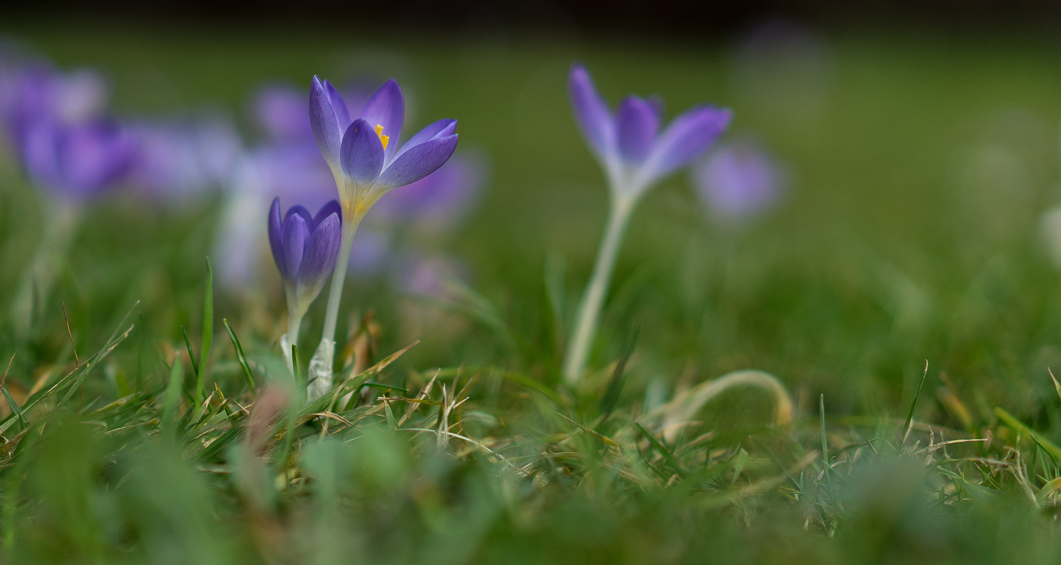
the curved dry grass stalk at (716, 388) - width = 0.2 inches.
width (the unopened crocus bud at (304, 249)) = 0.7 inches.
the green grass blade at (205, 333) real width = 0.1 inches.
